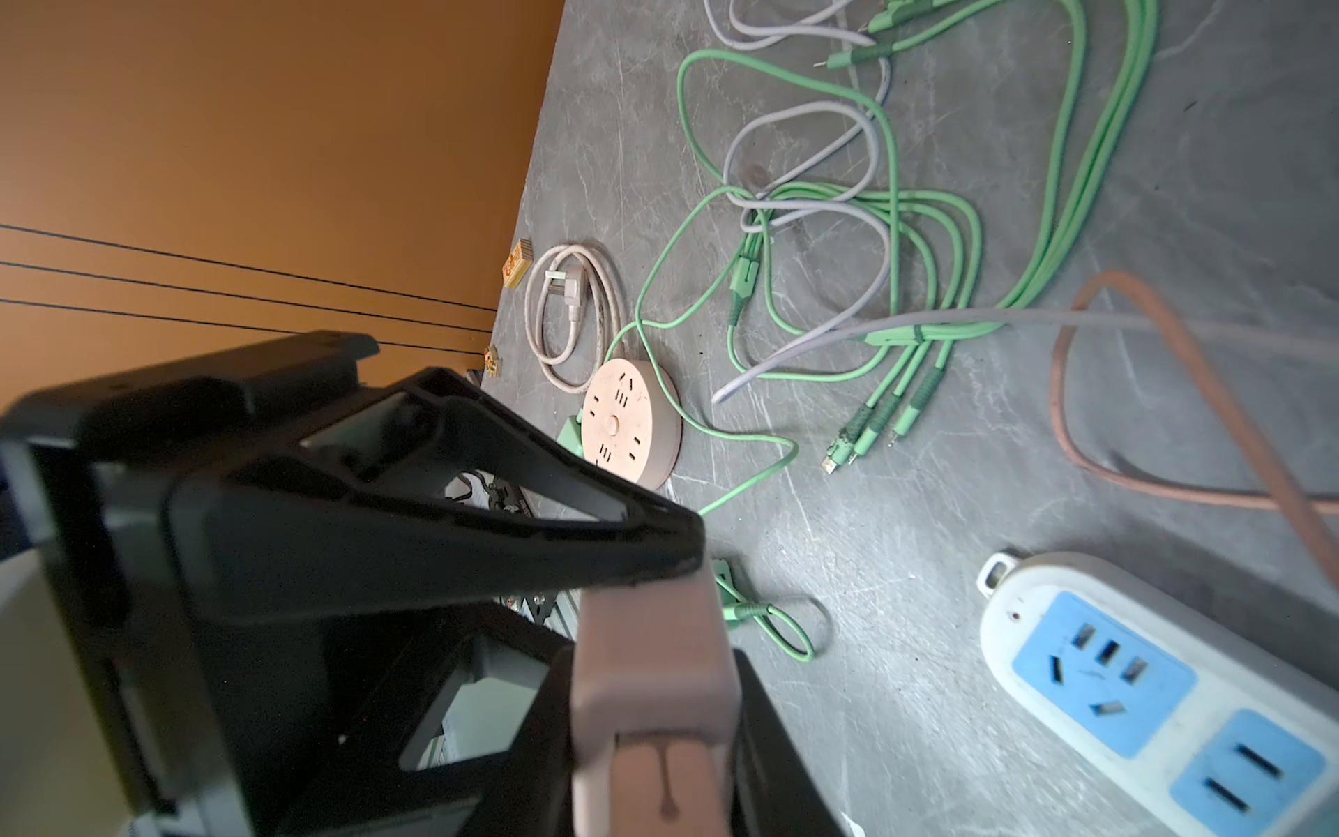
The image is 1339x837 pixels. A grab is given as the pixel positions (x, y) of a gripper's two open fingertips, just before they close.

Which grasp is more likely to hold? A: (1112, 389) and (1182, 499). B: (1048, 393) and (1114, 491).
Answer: B

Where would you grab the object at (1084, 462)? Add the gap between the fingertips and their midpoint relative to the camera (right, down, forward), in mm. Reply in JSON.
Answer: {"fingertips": [[1071, 390], [1082, 492]], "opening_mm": 35, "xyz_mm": [156, 11, 173]}

